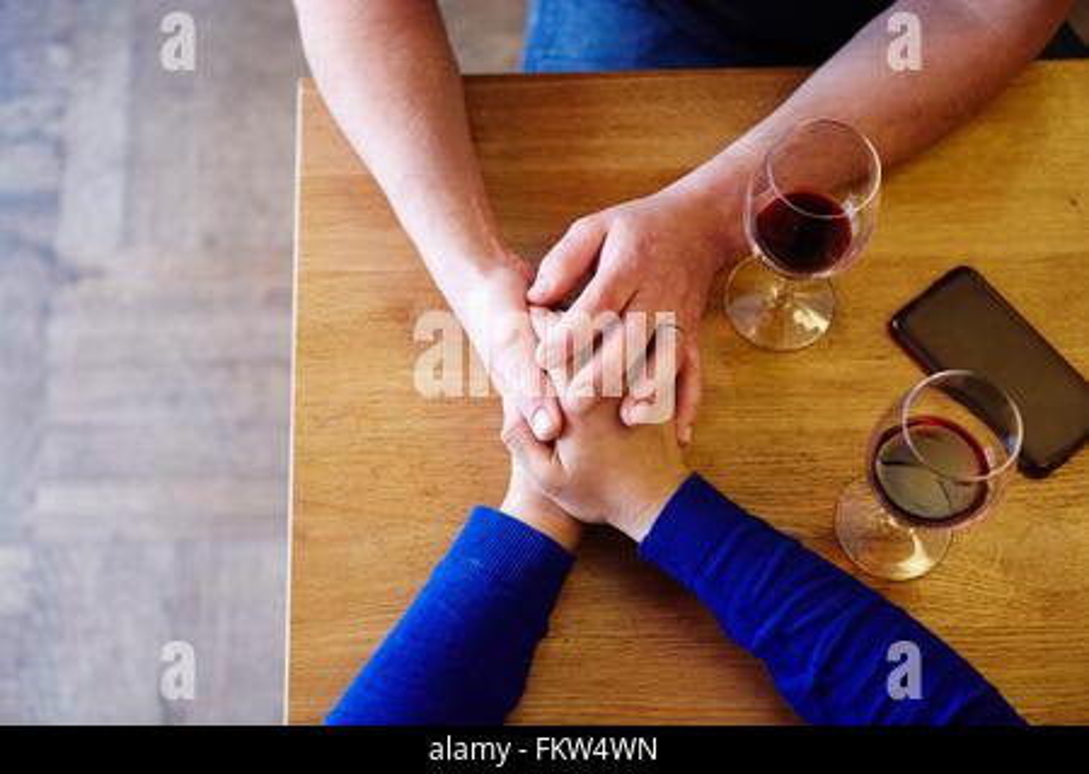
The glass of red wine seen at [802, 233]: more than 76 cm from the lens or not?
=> Yes
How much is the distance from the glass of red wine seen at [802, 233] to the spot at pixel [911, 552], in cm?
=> 21.9 cm
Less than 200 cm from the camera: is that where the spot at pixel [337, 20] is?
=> Yes
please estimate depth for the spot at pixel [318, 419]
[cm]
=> 102.5 cm
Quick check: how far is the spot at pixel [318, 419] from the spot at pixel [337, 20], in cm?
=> 29.1 cm
